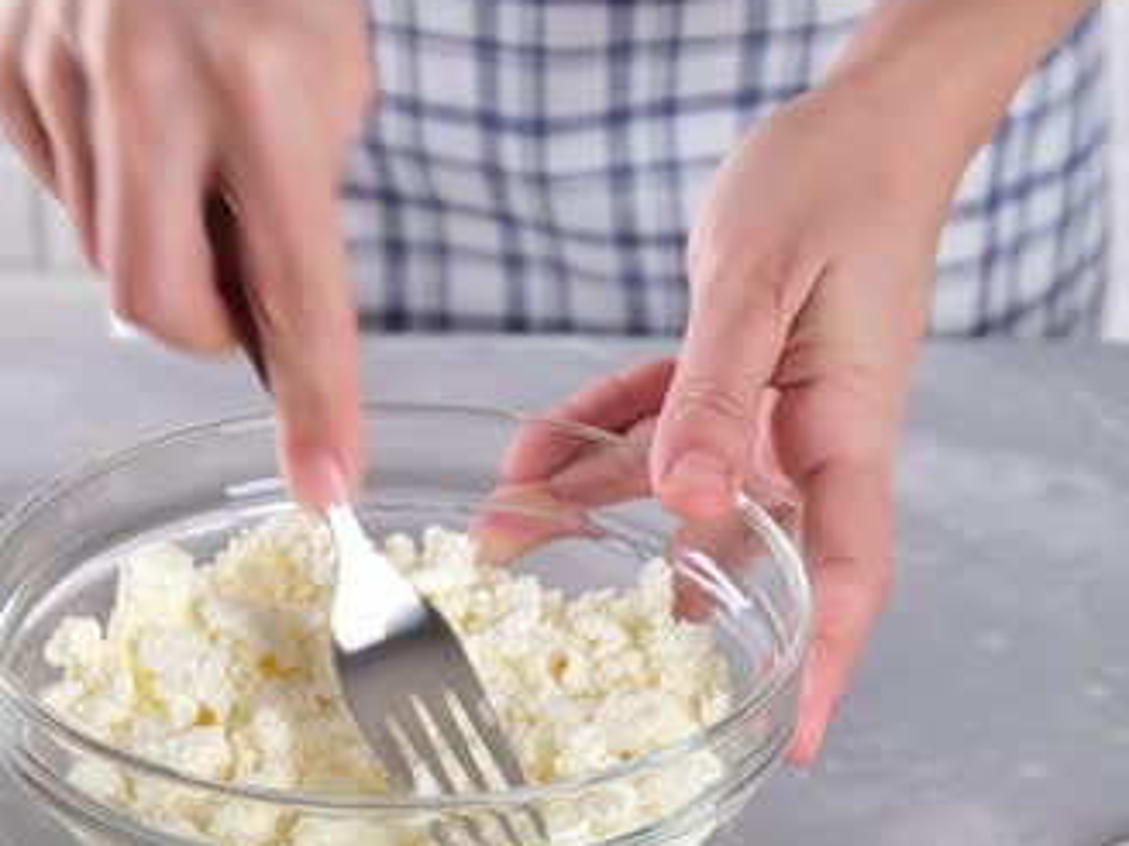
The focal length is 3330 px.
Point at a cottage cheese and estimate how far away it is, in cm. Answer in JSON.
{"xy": [294, 730], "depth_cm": 77.2}
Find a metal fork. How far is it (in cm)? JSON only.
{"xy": [401, 648], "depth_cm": 78.1}
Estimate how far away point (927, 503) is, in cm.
95.1
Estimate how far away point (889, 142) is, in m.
0.910
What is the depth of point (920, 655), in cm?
87.5
